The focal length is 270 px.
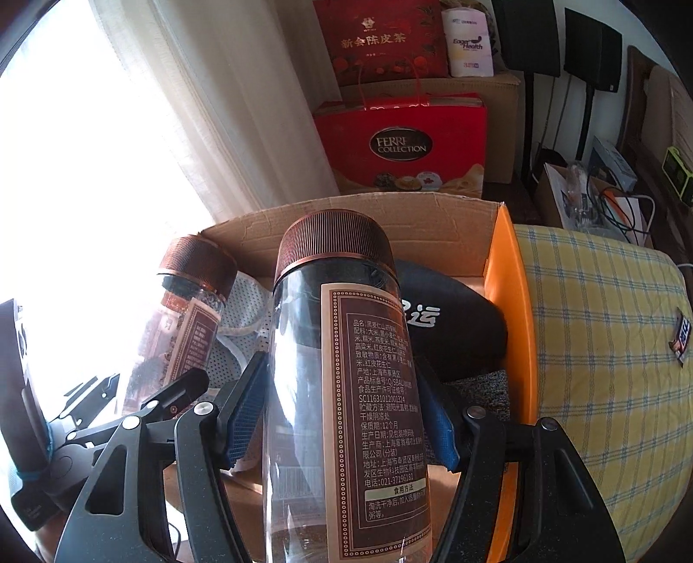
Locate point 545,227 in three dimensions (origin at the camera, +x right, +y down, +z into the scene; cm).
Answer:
(24.1, -7.1, 23.7)

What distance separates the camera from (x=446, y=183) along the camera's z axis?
0.481 meters

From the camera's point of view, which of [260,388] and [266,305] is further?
[266,305]

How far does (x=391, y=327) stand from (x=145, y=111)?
0.861 ft

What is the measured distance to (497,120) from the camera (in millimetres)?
395

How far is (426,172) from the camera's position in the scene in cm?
47.2

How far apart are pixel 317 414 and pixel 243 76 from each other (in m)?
0.377

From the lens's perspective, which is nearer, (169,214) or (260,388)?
(260,388)

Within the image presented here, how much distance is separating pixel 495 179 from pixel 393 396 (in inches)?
25.07

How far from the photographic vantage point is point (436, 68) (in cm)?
34.6

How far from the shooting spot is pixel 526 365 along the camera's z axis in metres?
0.102

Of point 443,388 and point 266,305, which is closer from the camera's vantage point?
point 443,388

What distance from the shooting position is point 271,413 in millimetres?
88

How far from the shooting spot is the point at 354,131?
433mm

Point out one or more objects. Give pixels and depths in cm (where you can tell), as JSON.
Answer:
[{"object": "small packet", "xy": [680, 342]}, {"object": "box", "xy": [511, 303], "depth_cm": 13.5}, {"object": "yellow checked cushion", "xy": [607, 338]}]

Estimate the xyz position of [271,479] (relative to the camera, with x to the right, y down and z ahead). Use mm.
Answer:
(-23, 64, 70)

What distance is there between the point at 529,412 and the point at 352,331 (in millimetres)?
90

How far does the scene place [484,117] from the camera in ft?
1.076
